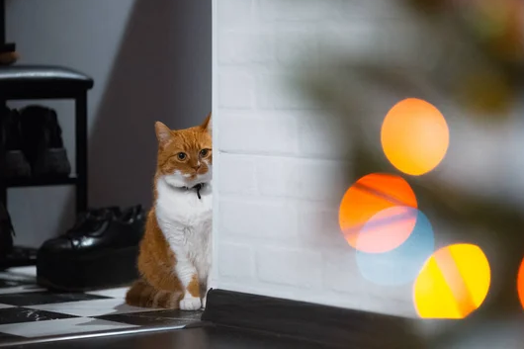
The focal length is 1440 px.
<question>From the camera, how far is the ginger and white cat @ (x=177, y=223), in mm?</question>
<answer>about 2859 millimeters</answer>
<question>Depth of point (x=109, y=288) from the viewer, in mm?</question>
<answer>about 3179 millimeters</answer>
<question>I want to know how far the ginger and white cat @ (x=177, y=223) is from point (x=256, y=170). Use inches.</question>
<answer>about 12.9 inches</answer>
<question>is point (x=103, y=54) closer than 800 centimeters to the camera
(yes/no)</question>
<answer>yes</answer>
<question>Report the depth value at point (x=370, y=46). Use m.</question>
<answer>about 1.409 meters</answer>
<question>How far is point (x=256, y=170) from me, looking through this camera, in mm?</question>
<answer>about 2595 millimeters</answer>
